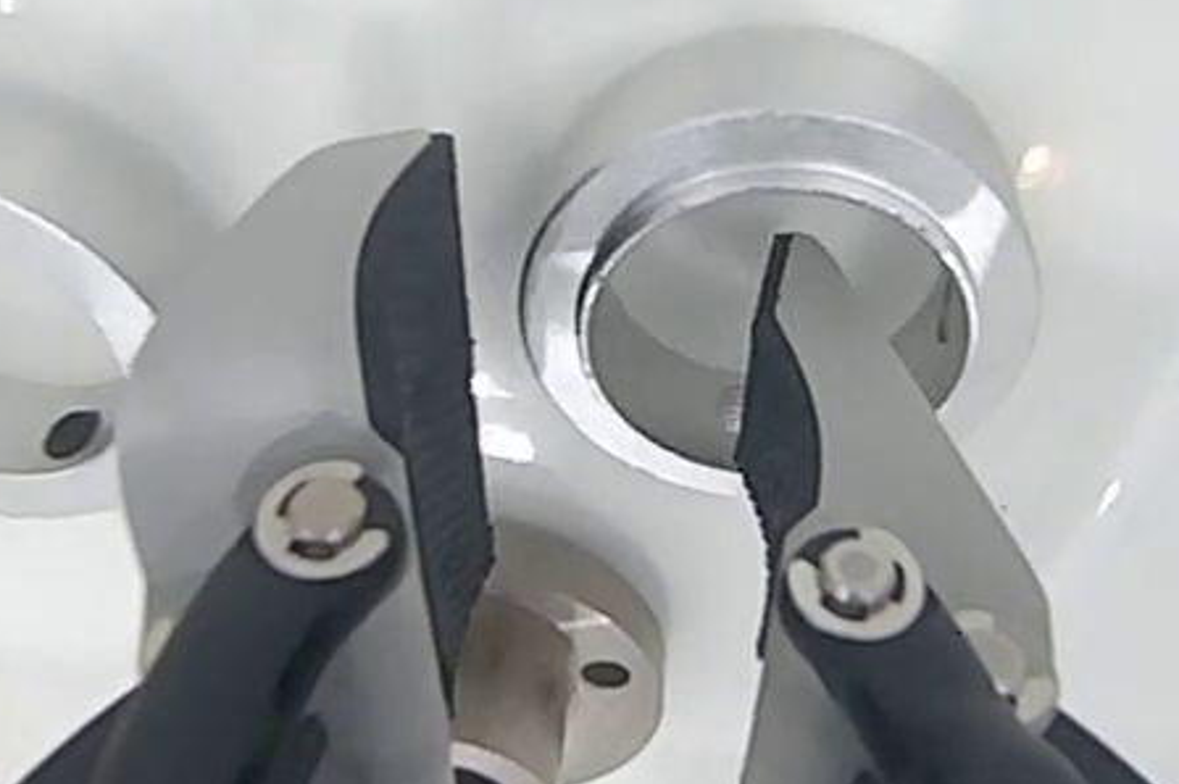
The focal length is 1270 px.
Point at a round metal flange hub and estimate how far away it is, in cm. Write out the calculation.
Position in the image: (730, 140)
Edges: (522, 316), (1012, 184)
Apparent size = sqrt((1012 - 522)^2 + (316 - 184)^2) = 507 px
Real size: about 4.9 cm
Distance from the camera = focal length * real size / apparent size = 1270 * 4.9 / 507 = 12.3 cm
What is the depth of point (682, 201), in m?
0.121
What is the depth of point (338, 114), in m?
0.127
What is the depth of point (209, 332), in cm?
9.9
